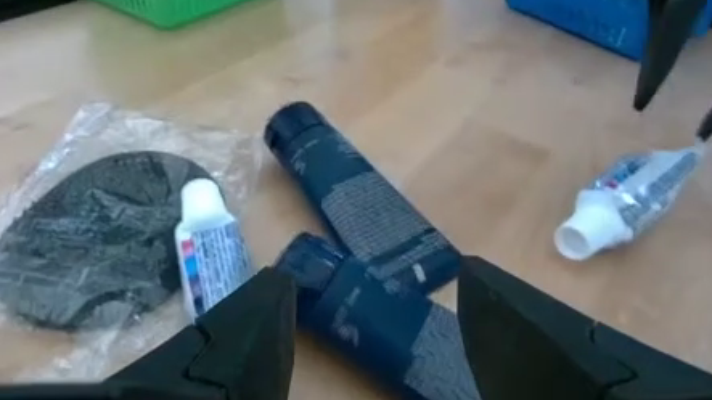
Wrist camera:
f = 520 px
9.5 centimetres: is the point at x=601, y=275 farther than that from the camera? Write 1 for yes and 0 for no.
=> 1
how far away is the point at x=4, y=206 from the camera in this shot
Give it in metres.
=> 0.203 metres
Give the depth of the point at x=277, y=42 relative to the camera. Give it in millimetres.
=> 342 millimetres
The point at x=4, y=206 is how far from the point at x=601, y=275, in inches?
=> 9.4 inches
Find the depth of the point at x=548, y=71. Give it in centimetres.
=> 34.1 centimetres
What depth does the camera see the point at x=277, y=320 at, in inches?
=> 3.2 inches
